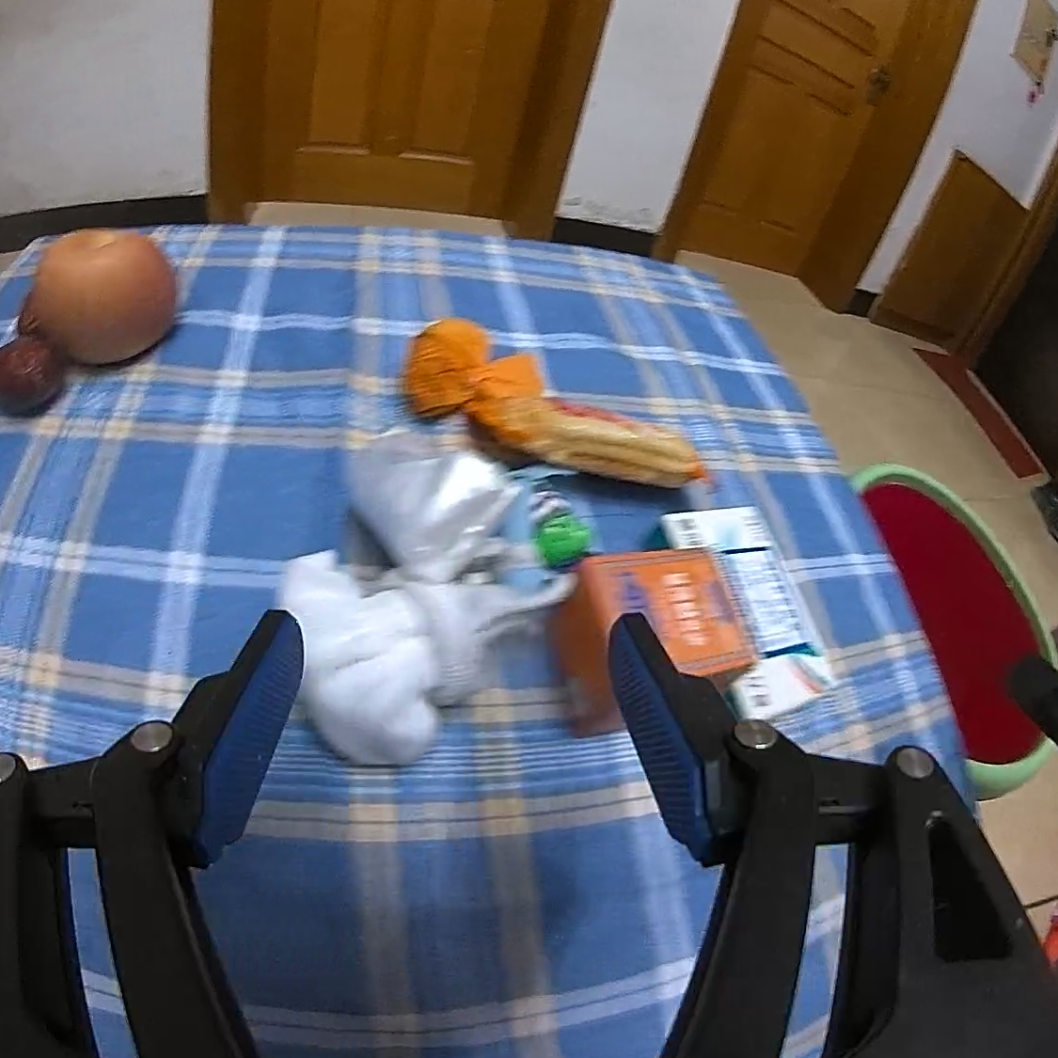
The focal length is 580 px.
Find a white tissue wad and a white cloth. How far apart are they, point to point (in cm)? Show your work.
White tissue wad: pixel (430, 500), depth ≈ 15.4 cm
White cloth: pixel (399, 654), depth ≈ 14.4 cm
Offset in the image plane ≈ 4.0 cm
Depth offset = 15.4 − 14.4 = 1.0 cm
Distance = √(offset in the image plane² + depth offset²) = √(4.0² + 1.0²) = 4.1 cm
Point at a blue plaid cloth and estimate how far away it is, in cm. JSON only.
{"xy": [33, 586], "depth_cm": 16.6}
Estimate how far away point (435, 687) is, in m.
0.146
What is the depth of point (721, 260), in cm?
191.5
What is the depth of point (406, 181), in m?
1.596
